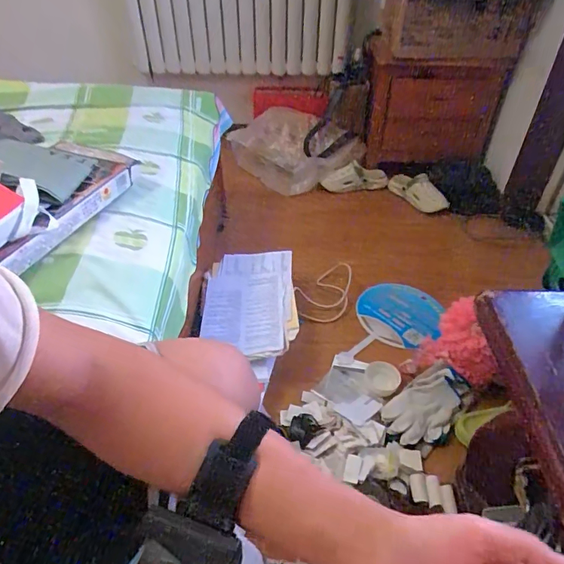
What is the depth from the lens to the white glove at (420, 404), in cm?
103.5
